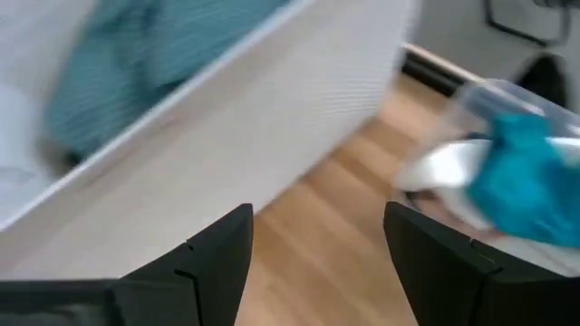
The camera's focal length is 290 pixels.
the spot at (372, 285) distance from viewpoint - 280 millimetres
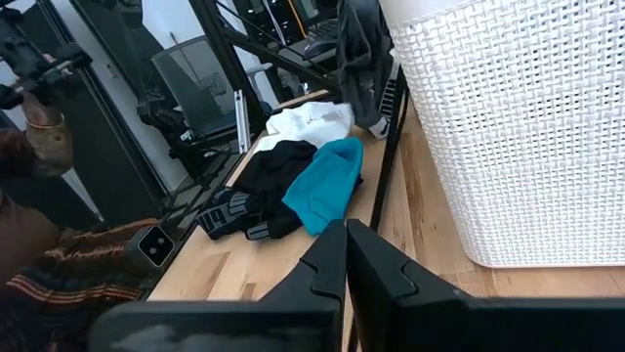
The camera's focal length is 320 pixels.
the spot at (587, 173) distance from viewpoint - 174 millimetres
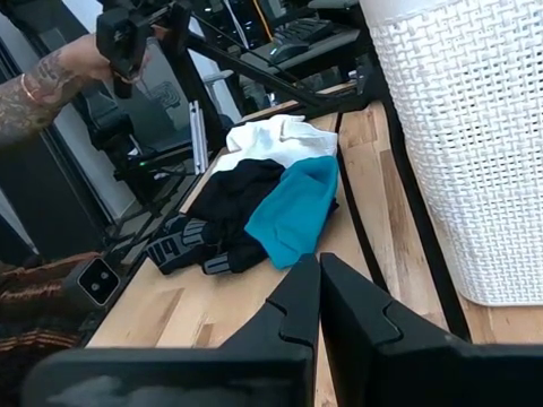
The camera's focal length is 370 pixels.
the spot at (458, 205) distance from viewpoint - 193 millimetres
